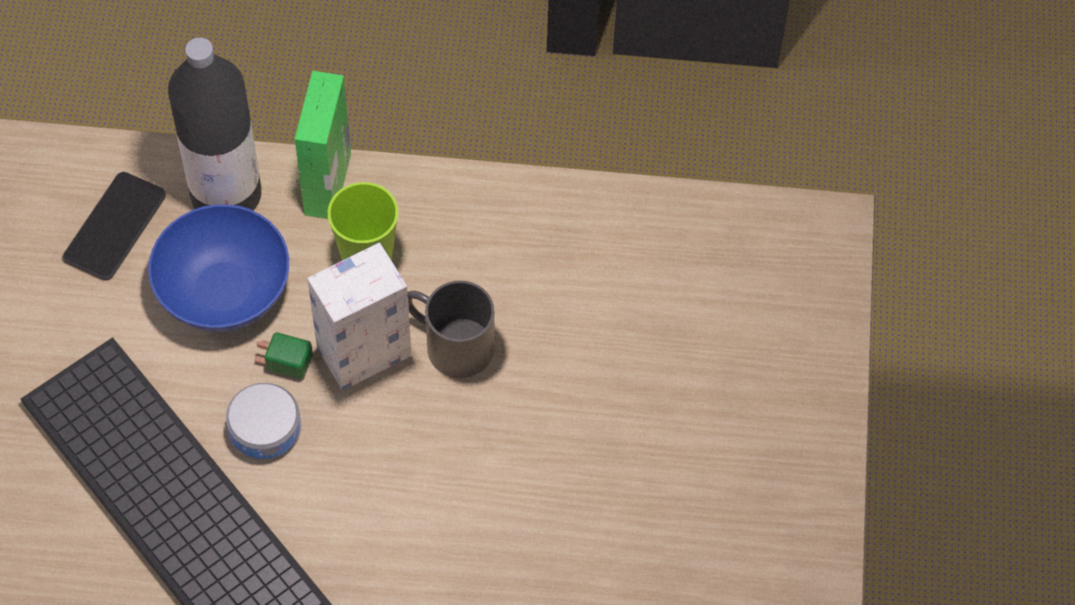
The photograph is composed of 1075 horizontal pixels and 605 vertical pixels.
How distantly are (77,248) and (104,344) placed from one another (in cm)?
14.0

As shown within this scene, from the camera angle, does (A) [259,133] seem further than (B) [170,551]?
Yes

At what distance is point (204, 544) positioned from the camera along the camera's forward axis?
2.738 meters

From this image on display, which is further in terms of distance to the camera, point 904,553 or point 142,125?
point 142,125

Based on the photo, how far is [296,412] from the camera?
2799 millimetres

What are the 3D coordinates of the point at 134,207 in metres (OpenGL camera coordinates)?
(-0.491, 0.115, -2.956)

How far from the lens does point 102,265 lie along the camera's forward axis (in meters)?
2.917

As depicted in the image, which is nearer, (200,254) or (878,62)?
(200,254)

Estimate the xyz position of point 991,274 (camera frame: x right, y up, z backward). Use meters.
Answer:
(0.739, 0.046, -3.948)

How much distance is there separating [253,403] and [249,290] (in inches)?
6.69

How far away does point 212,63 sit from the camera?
2.716 m

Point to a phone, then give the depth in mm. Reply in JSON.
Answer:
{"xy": [114, 226], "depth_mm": 2943}

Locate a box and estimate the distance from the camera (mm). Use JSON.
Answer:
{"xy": [322, 143], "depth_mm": 2808}

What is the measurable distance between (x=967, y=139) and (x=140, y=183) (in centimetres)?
163.7

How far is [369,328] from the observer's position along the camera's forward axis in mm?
2760

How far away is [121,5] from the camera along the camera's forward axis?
4.171m

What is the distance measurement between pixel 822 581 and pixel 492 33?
1.658 meters

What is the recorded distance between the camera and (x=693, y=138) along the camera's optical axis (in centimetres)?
406.3

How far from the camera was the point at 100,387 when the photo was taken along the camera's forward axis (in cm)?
282.9
